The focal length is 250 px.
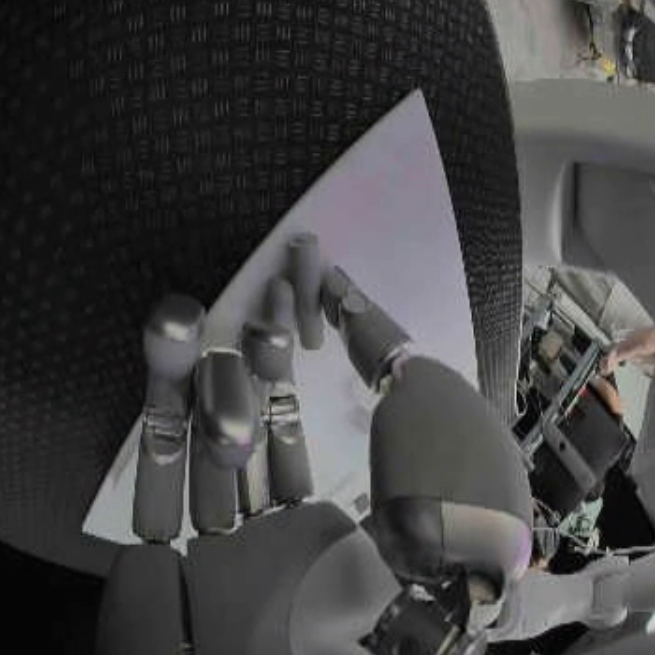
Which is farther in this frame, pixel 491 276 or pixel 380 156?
pixel 491 276

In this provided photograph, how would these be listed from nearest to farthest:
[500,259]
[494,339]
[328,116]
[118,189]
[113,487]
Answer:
[118,189] < [328,116] < [113,487] < [500,259] < [494,339]

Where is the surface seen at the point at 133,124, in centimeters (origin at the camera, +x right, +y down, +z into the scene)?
(-7.6, -6.8, 7.1)

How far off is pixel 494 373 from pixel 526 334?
3.599 feet

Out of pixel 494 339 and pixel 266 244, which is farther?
pixel 494 339

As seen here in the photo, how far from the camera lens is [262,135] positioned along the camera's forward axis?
9.7 cm

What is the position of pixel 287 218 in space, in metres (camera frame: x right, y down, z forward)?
(-0.018, -0.041, 0.113)

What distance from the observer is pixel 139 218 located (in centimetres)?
8.8

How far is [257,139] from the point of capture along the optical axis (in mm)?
97

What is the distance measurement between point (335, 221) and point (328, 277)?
2.5cm

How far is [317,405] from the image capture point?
18.3cm

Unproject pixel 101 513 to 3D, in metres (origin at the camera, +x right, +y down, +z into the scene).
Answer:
(-0.204, 0.130, 0.142)

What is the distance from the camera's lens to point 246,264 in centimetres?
11.6

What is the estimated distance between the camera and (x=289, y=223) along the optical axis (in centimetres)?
11.5

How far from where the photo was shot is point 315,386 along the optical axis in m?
0.173

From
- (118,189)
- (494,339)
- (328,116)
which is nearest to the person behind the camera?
(118,189)

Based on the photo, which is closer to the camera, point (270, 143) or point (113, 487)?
point (270, 143)

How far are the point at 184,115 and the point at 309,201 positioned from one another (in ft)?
0.209

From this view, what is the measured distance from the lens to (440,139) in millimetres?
129

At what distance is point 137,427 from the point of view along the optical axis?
12.7 cm

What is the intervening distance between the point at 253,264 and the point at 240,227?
1.6 cm

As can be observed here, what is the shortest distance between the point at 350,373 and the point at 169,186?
14.7cm

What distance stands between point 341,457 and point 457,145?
232 millimetres
